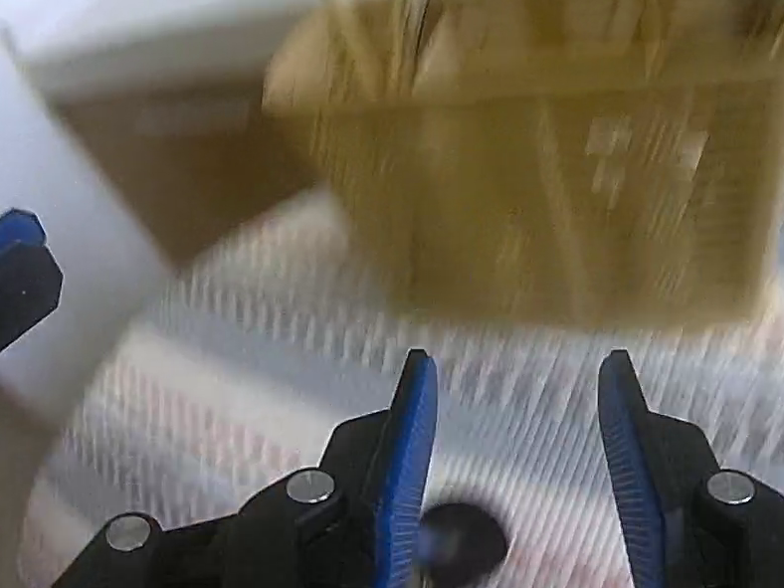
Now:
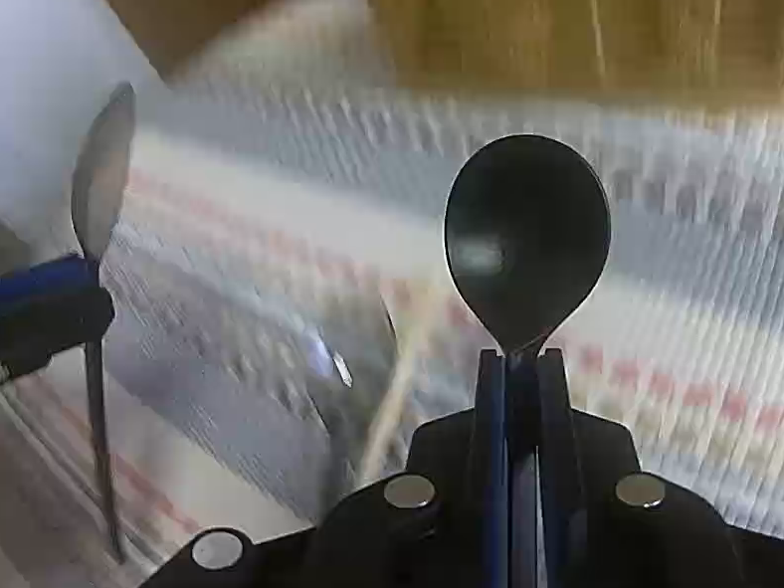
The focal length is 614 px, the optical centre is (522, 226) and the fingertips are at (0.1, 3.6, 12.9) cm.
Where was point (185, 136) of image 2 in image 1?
[189, 340]
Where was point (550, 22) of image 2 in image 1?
[528, 267]
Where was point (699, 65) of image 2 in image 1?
[671, 293]
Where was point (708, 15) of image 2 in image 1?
[673, 256]
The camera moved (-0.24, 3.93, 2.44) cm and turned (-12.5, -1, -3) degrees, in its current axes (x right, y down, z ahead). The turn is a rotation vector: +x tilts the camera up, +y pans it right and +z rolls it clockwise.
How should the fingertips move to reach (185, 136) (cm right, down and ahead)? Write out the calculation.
Match in image 1: (189, 340)
Lens distortion: too large to triangulate
Depth ≈ 29.9 cm
Right of the camera ≈ -18.6 cm
Down from the camera ≈ -4.9 cm
Offset = (right, down, depth) − fingertips = (-18.6, -4.9, 29.9) − (0.1, 3.6, 12.9) = (-18.7, -8.5, 17.0) cm
Is that point where the fingertips would close? no
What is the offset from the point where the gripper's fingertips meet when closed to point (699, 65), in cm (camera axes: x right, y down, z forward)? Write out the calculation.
Match in image 1: (671, 293)
Lens distortion: too large to triangulate
Depth ≈ 22.3 cm
Right of the camera ≈ 6.8 cm
Down from the camera ≈ -6.2 cm
Offset = (right, down, depth) − fingertips = (6.8, -6.2, 22.3) − (0.1, 3.6, 12.9) = (6.7, -9.8, 9.4) cm
Is that point where the fingertips would close? no
